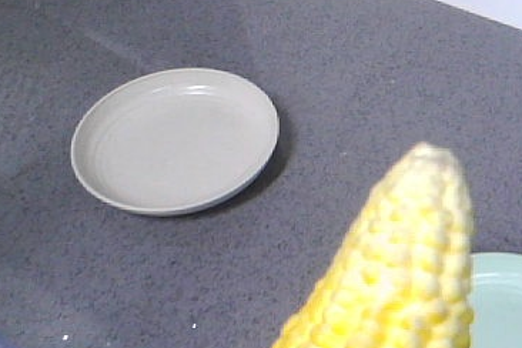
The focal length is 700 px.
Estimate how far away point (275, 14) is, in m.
0.843
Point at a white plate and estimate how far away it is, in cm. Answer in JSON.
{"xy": [176, 139], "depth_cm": 70.9}
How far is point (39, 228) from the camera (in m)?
0.653
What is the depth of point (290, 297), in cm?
58.9
